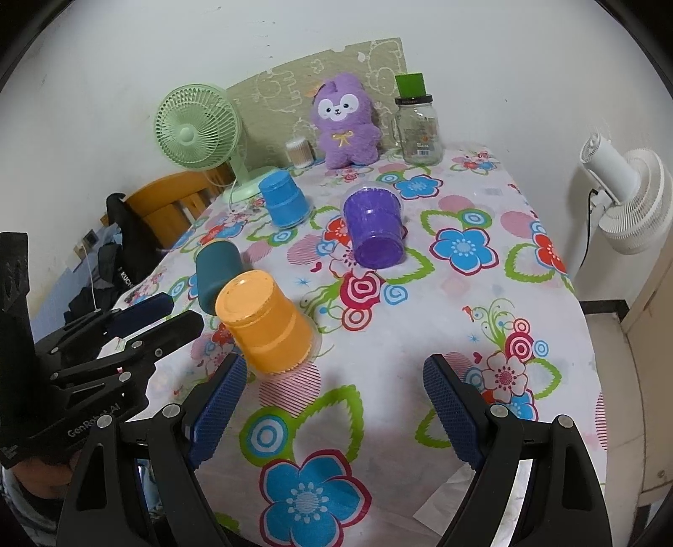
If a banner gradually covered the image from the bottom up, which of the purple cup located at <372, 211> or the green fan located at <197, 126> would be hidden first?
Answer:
the purple cup
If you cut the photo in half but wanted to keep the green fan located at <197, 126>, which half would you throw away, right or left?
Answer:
right
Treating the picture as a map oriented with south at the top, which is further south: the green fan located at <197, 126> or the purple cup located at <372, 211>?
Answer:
the green fan
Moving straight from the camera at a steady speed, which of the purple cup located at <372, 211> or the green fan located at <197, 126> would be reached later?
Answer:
the green fan
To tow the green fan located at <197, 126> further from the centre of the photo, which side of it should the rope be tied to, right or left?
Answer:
left
